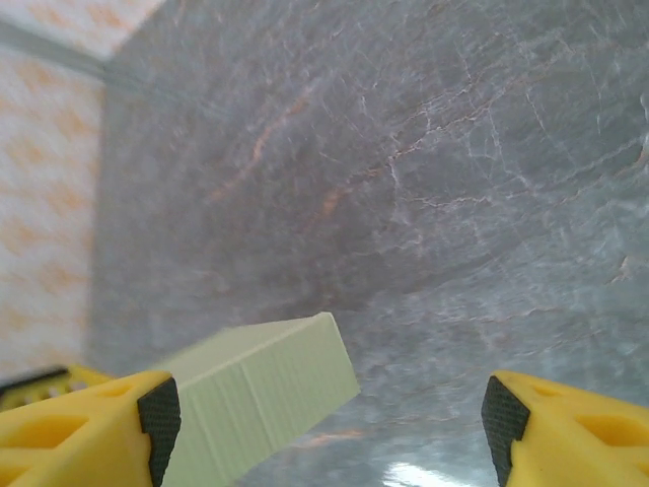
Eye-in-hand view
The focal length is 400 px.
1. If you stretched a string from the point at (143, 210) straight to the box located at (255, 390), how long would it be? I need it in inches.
18.0 inches
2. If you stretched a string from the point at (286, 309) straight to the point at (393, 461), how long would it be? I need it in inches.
5.5 inches
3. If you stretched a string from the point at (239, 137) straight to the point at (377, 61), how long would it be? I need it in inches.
6.7 inches
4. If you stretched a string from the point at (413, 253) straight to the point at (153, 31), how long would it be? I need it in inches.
21.6 inches
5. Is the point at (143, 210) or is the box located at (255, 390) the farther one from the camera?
the point at (143, 210)
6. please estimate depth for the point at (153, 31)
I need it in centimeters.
57.9 centimeters
